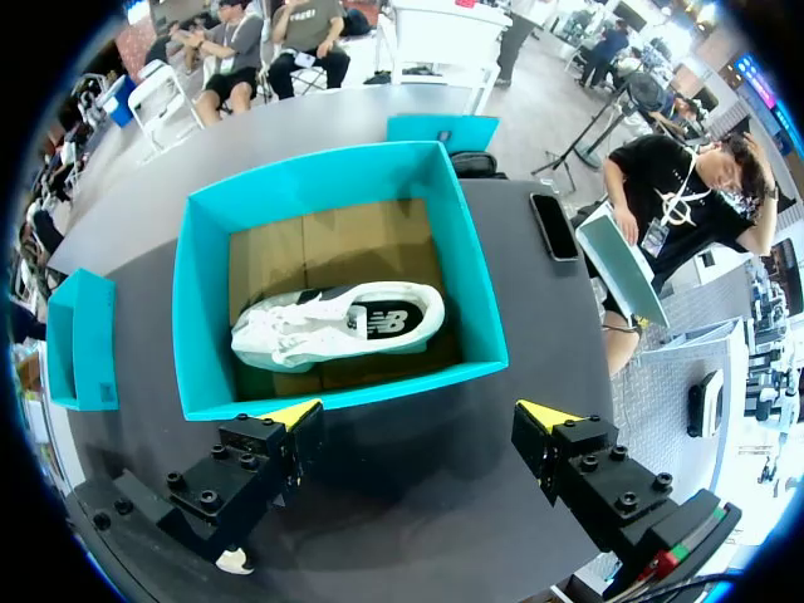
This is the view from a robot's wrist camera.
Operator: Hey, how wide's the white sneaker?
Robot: about 7.9 cm
